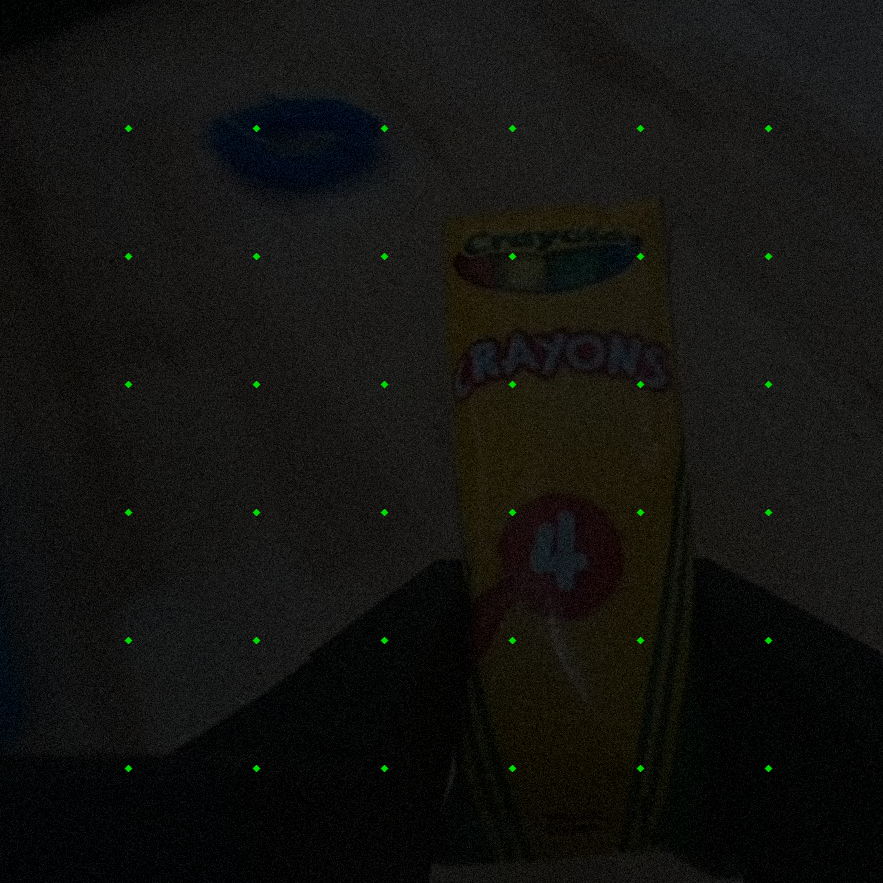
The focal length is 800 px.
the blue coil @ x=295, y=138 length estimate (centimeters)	5.7
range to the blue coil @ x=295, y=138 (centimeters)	27.2
